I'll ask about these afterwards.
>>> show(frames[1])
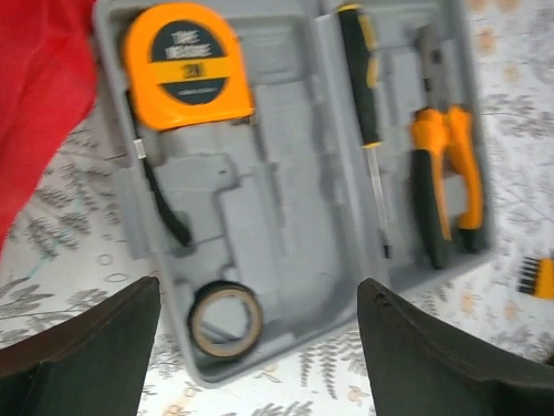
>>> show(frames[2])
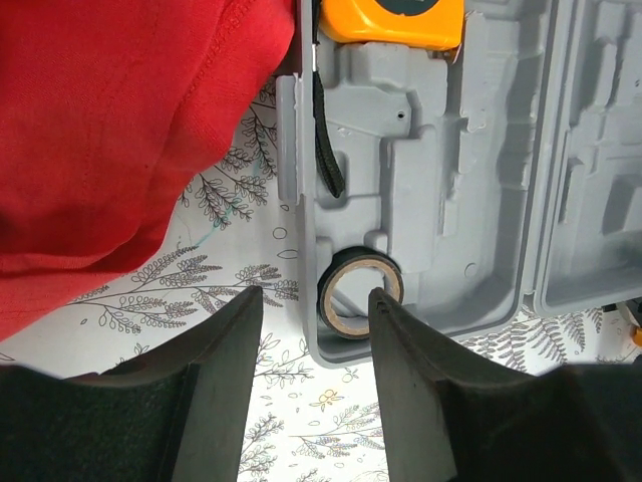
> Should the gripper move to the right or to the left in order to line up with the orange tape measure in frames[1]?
left
